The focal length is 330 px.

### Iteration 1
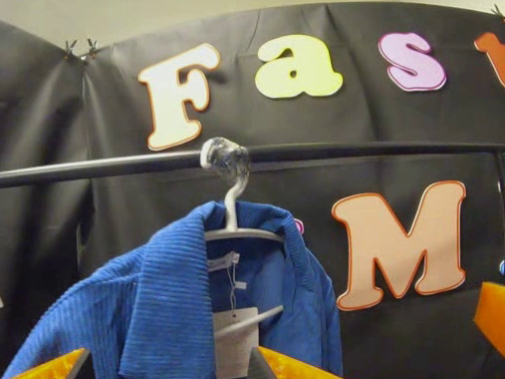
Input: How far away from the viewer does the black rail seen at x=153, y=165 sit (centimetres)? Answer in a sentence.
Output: I'd say 25.5 cm.

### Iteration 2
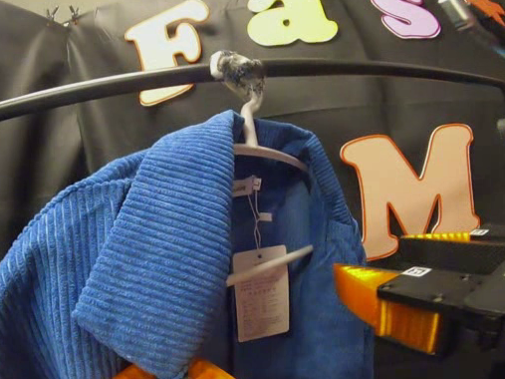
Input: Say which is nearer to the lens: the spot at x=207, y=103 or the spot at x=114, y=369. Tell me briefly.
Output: Should be the spot at x=114, y=369.
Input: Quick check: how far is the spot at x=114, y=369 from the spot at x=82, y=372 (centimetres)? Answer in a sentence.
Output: It comes to 1.3 cm.
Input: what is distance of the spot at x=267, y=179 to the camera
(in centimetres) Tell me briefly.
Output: About 25.6 cm from the camera.

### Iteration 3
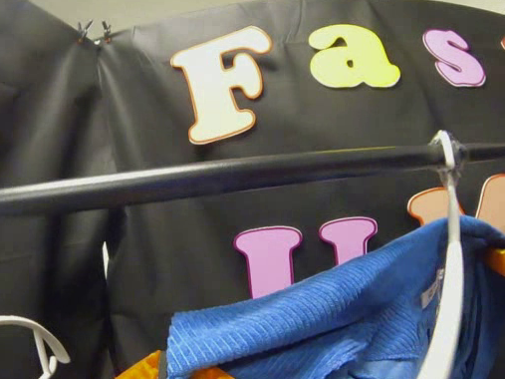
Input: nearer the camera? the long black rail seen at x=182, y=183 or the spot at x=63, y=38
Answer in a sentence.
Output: I'd say the long black rail seen at x=182, y=183.
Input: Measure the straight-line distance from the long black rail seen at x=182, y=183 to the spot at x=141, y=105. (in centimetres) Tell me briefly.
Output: Close to 71.7 cm.
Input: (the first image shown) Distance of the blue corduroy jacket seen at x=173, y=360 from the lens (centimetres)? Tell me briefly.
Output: Looks like 15.5 cm.
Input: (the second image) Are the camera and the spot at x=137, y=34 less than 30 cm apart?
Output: no
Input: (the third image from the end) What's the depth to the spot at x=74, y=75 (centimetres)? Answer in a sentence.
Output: That's 88.2 cm.
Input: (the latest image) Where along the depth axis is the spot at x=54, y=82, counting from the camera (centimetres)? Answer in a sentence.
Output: I'd say 58.7 cm.
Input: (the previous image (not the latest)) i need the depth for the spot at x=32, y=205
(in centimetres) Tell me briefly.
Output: Maybe 59.4 cm.
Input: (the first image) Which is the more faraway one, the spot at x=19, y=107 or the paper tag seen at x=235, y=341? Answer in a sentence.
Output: The spot at x=19, y=107 lies farther out.
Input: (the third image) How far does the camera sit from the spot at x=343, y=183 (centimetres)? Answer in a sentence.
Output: It's 67.6 cm away.
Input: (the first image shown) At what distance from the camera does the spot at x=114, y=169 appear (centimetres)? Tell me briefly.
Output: Depth: 24.5 cm.
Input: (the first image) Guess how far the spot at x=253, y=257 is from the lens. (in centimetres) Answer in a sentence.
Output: I'd estimate 29.9 cm.
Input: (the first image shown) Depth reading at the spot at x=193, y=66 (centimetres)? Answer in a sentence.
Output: The spot at x=193, y=66 sits about 82.2 cm away.
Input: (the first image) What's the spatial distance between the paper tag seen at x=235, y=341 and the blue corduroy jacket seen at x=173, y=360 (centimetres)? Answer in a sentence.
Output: My estimate is 13.1 cm.
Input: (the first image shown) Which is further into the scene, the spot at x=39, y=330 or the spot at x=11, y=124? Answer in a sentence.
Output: The spot at x=11, y=124 is the farther one.
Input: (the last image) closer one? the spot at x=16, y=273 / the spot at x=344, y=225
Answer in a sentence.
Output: The spot at x=16, y=273 is in front.
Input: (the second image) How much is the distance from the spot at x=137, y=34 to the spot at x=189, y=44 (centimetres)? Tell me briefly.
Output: About 17.6 cm, straight-line.
